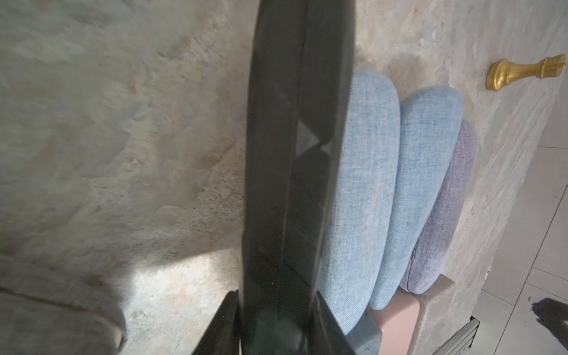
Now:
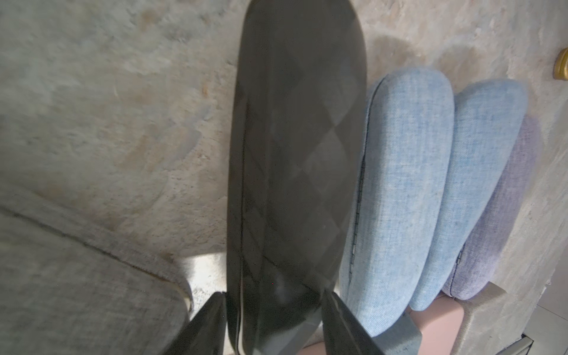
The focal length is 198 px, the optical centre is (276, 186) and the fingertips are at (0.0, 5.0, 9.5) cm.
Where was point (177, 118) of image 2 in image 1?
[97, 116]
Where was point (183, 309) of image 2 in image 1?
[105, 343]
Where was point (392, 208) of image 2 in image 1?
[347, 212]
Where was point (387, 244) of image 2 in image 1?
[344, 249]
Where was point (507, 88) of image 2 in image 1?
[446, 95]
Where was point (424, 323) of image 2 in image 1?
[384, 320]
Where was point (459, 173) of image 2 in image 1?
[408, 175]
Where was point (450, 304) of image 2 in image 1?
[407, 299]
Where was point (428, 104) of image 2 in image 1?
[376, 107]
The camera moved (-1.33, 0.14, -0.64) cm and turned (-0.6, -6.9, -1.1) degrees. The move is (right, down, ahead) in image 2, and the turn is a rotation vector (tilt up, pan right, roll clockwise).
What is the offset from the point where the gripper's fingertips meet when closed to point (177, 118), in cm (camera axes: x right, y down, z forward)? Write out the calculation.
In image 1: (97, 116)
Lens distortion: small
Without the rotation = (97, 116) rotated by (0.6, 6.9, 1.1) degrees = (137, 117)
Shift in x = 137 - 177 = -40 px
Pixels from centre = 137 - 276 = -139 px
Depth = (focal length · move right - pixels from centre · move ahead) / shift = (198 · (-1.33) - (-139) · (-0.64)) / (-40) = (-263.34 - 88.96) / (-40) = -352.3 / (-40) = 8.8 cm
Right of the camera ≈ -4.4 cm
Down from the camera ≈ -2.8 cm
Offset = (right, down, depth) - fingertips = (-4.4, -2.8, 8.8) - (0.0, 5.0, 9.5) = (-4.4, -7.8, -0.7) cm
Would closing now pinch that exact spot? no
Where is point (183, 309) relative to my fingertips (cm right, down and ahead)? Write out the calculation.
In image 1: (105, 343)
Lens distortion: small
Without the rotation = (105, 343) rotated by (0.6, 6.9, 1.1) degrees = (141, 323)
Shift in x = 141 - 183 = -42 px
Pixels from centre = 141 - 276 = -135 px
Depth = (focal length · move right - pixels from centre · move ahead) / shift = (198 · (-1.33) - (-135) · (-0.64)) / (-42) = (-263.34 - 86.4) / (-42) = -349.74 / (-42) = 8.3 cm
Right of the camera ≈ -3.9 cm
Down from the camera ≈ 4.8 cm
Offset = (right, down, depth) - fingertips = (-3.9, 4.8, 8.3) - (0.0, 5.0, 9.5) = (-3.9, -0.2, -1.2) cm
Would closing now pinch that exact spot? maybe
